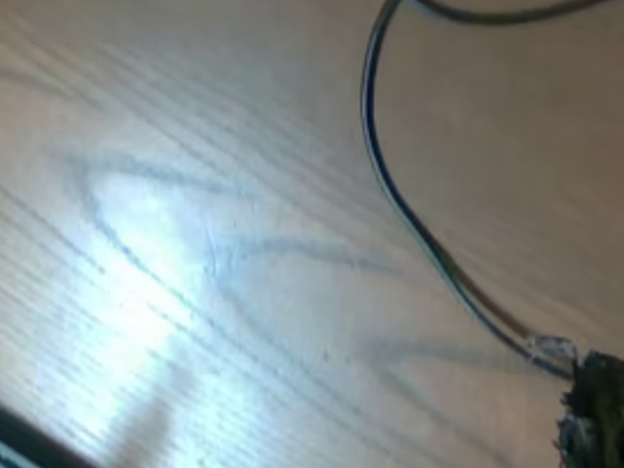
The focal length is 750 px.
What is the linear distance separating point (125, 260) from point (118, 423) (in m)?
0.102

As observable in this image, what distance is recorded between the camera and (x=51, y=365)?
17.38 inches

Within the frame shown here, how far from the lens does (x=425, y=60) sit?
376 mm

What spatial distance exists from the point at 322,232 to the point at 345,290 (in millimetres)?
33

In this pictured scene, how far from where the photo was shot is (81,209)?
0.415m

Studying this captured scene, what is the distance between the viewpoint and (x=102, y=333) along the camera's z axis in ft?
1.418

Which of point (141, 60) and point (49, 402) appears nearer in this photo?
point (141, 60)

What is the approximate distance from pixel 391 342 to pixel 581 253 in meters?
0.103

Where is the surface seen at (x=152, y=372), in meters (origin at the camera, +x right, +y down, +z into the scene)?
(-0.094, 0.081, 0.435)

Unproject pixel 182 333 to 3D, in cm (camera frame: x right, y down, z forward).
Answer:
(-7.5, 5.7, 42.7)

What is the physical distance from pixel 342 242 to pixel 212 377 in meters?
0.110

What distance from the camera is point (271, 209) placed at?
0.403 metres

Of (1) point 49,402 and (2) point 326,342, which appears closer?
(2) point 326,342

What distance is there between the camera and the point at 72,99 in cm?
40.0

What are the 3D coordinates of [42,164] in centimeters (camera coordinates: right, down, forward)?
(-15.5, -4.0, 41.1)

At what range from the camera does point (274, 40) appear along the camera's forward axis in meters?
0.381

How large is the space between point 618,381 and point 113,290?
1.194 feet

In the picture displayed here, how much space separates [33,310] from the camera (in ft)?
1.424

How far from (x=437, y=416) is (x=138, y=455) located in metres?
0.174

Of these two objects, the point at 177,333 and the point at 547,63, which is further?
the point at 177,333

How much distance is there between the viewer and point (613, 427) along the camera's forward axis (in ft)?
0.309

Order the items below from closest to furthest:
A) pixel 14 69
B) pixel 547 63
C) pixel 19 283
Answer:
pixel 547 63, pixel 14 69, pixel 19 283

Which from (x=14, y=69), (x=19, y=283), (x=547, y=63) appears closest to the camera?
(x=547, y=63)
